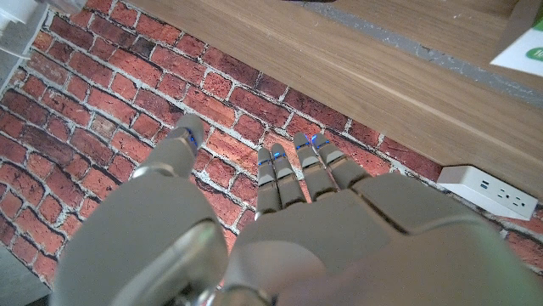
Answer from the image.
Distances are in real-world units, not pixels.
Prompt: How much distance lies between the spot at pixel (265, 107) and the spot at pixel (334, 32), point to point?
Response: Looks like 10.8 inches.

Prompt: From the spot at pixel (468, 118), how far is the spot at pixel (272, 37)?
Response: Around 14.4 inches, point to point.

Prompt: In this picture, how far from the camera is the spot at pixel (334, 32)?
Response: 11.7 inches.

